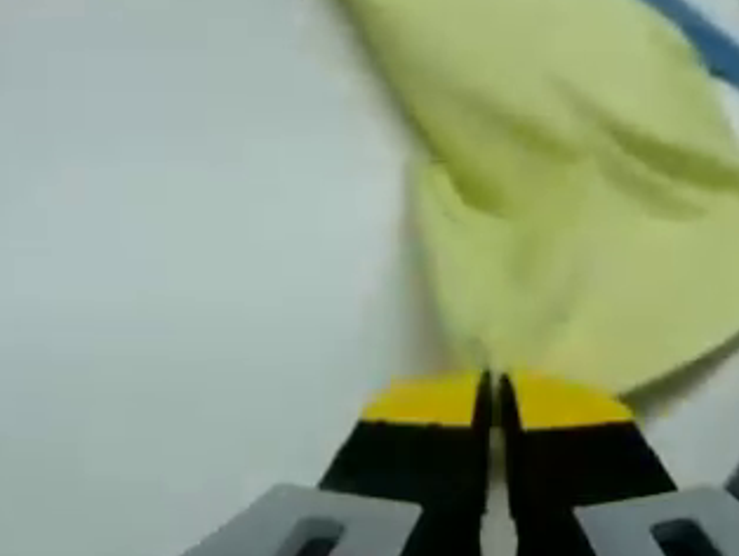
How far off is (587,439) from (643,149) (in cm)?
21.1

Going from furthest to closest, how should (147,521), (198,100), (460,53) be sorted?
(460,53) > (198,100) > (147,521)

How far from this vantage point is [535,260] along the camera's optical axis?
0.180 meters

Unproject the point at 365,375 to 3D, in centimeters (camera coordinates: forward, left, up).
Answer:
(15.4, 0.2, -3.0)

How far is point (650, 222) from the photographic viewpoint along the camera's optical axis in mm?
217

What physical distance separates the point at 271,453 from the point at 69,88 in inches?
5.27

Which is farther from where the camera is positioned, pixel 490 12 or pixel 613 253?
pixel 490 12

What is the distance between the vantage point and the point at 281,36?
185 millimetres

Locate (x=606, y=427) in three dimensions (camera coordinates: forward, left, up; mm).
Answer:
(81, -40, -29)

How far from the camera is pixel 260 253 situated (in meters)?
0.155

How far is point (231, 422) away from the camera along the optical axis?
13.6cm

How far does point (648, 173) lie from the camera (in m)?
0.229

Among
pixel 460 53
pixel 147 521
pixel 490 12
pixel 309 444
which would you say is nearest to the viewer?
pixel 147 521

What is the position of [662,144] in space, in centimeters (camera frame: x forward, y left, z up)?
(23.1, -15.9, 6.8)

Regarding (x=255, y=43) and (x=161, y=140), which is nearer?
(x=161, y=140)

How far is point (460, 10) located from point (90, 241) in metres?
0.201

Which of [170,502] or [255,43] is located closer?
[170,502]

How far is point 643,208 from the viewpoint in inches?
8.61

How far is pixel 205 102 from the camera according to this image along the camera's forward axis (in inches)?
6.47

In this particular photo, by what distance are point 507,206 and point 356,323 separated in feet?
0.256

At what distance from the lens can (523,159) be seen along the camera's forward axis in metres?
0.199

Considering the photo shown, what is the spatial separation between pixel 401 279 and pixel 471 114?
0.263 feet

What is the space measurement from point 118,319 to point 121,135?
60mm
